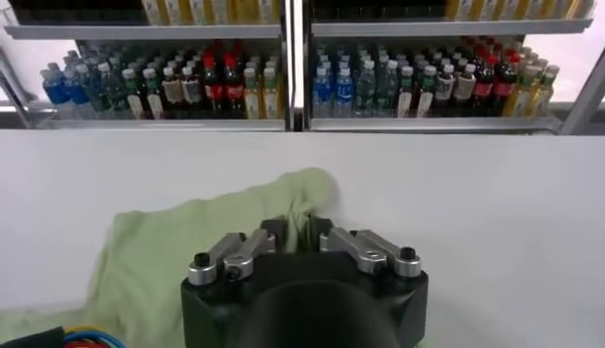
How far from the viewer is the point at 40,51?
1043 millimetres

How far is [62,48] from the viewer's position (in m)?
1.034

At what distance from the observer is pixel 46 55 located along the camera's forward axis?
3.434 ft
